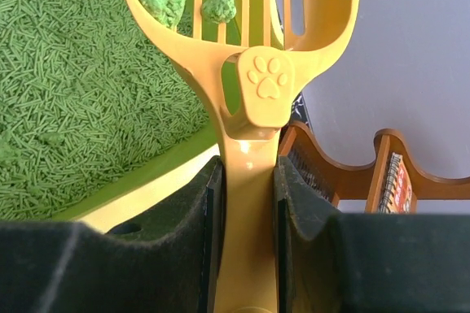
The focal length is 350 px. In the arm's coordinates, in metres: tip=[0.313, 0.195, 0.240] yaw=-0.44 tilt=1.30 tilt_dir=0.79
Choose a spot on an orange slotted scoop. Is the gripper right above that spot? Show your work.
Orange slotted scoop: at (275, 72)
Going straight down, the gripper lands at: (49, 188)
Offset right in the image ≈ -0.027 m (measured in the arm's xy plane; from this camera angle, the point appears right of the landing spot)
Offset up in the image ≈ 0.023 m
Image right, in the arm's axes = (cos(yaw), sin(yaw)) = (cos(-0.44), sin(-0.44)) = (0.905, -0.426)
Image up, in the arm's axes = (-sin(yaw), cos(yaw)) = (0.426, 0.905)
Move = offset right × image right + offset up × image up = -0.027 × (0.905, -0.426) + 0.023 × (0.426, 0.905) = (-0.015, 0.032) m
Goal = tip + move = (0.313, 0.195) + (-0.015, 0.032) = (0.298, 0.227) m
Distance to move = √((-0.015)² + 0.032²) = 0.035 m
Lined up (within 0.02 m)? 0.035 ≥ 0.02, so no
